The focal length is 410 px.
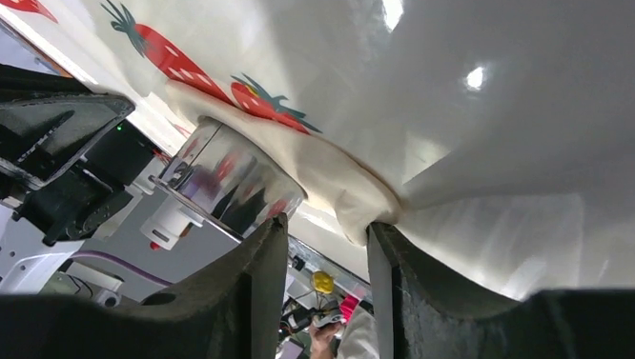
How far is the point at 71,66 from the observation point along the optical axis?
0.995ft

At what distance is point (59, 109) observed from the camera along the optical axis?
0.883 ft

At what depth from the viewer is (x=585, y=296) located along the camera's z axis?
33 mm

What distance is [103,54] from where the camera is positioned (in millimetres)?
217

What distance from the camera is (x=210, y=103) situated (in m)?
0.151

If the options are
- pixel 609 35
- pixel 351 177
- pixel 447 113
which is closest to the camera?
pixel 609 35

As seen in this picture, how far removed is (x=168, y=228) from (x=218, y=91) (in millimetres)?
899

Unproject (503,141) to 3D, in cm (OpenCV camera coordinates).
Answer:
(2.9, -0.6, 6.2)

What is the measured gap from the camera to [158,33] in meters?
0.126

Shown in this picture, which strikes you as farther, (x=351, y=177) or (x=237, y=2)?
(x=351, y=177)

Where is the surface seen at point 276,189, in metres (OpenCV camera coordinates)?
(-0.016, 0.004, 0.171)

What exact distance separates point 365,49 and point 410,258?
5.1 cm

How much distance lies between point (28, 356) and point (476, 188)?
0.074 meters

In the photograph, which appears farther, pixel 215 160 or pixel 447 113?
pixel 215 160

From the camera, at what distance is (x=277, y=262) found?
104 mm

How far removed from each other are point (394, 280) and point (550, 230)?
0.032m

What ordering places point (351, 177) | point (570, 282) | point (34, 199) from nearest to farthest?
1. point (570, 282)
2. point (351, 177)
3. point (34, 199)

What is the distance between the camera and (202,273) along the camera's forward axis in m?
0.090

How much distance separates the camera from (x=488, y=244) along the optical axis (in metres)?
0.103

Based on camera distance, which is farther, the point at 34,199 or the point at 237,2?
the point at 34,199

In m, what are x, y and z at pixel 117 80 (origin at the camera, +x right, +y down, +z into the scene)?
(-0.127, -0.063, 0.263)

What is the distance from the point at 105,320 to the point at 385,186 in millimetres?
90

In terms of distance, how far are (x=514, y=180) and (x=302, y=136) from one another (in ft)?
0.222
